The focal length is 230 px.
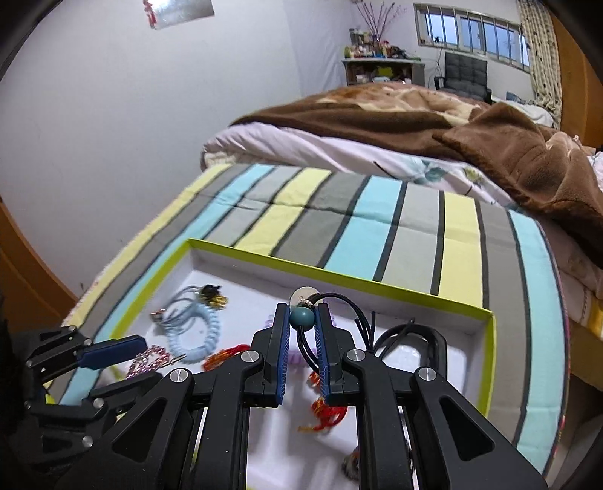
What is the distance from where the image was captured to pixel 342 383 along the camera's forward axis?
6.9 cm

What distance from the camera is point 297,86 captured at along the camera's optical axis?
1.492 meters

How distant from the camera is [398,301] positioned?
147 millimetres

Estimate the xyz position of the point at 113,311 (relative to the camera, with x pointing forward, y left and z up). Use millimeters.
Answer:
(212, 230, -71)

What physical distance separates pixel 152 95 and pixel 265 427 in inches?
55.40

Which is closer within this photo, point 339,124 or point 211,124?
point 339,124

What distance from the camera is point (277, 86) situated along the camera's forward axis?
137.1 cm

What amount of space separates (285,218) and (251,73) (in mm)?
1500

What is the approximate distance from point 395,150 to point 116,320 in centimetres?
60.4

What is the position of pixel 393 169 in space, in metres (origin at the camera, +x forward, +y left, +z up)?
(0.390, -0.175, 0.156)

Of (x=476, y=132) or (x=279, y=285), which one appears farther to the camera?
(x=476, y=132)

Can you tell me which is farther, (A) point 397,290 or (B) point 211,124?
(B) point 211,124

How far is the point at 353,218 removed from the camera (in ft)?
0.801

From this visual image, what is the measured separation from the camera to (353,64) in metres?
1.725

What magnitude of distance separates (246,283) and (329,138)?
0.433 m

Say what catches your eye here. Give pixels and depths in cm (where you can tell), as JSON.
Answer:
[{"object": "black cord necklace", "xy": [362, 320]}, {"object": "silver disc", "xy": [303, 296], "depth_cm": 12.9}]

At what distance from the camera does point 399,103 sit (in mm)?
671

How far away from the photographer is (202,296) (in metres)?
0.192
